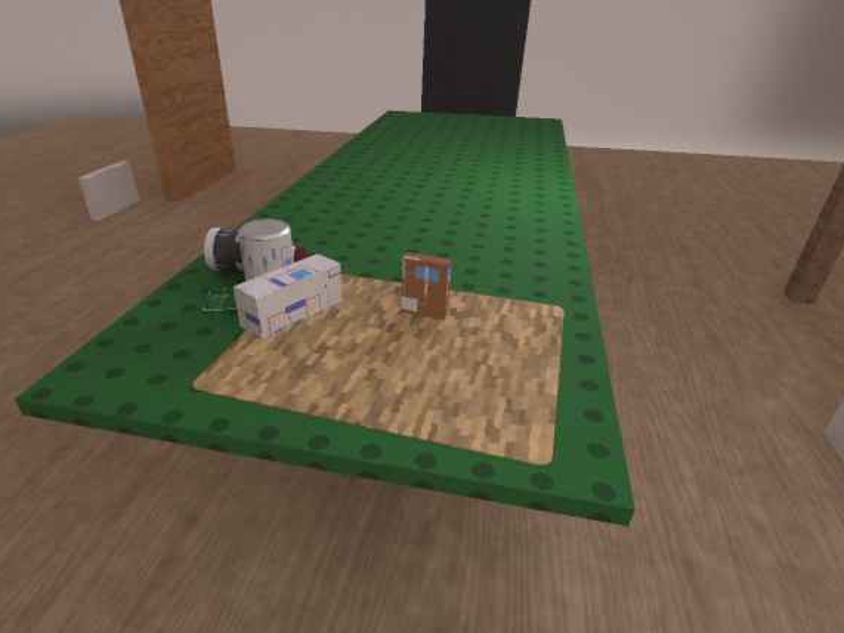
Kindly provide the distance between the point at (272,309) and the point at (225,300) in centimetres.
13.5
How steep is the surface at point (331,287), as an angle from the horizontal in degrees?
90
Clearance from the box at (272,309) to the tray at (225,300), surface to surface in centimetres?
3.3
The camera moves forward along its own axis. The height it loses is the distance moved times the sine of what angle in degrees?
30
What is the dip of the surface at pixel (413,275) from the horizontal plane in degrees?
90
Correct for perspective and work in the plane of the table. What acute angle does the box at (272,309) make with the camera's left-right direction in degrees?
51
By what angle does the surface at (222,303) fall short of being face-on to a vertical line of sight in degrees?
5
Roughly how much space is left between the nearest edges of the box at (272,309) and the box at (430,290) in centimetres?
9.5
